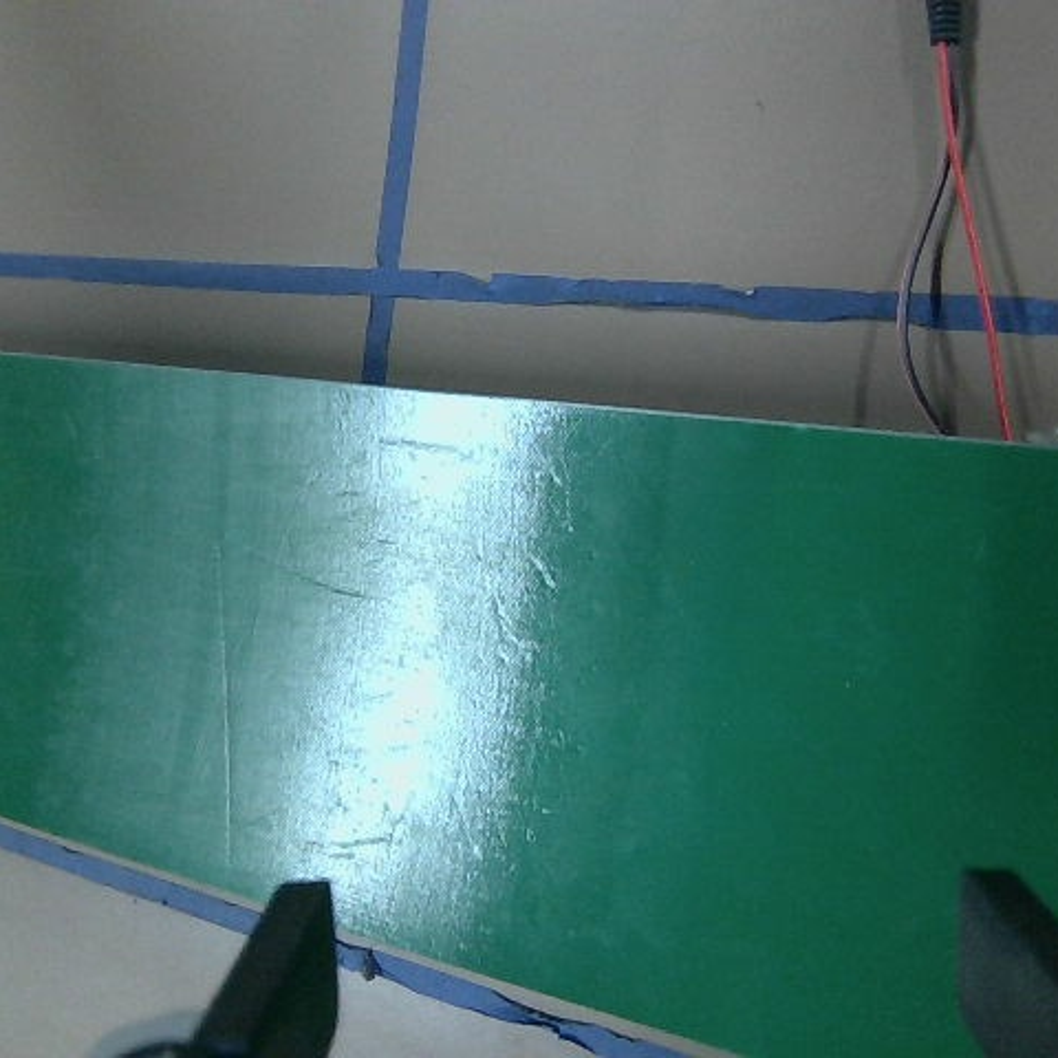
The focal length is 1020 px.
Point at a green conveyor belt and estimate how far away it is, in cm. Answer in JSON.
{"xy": [644, 717], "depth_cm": 25.2}
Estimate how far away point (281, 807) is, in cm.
28.9
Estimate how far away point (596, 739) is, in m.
0.256
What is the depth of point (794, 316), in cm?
30.6
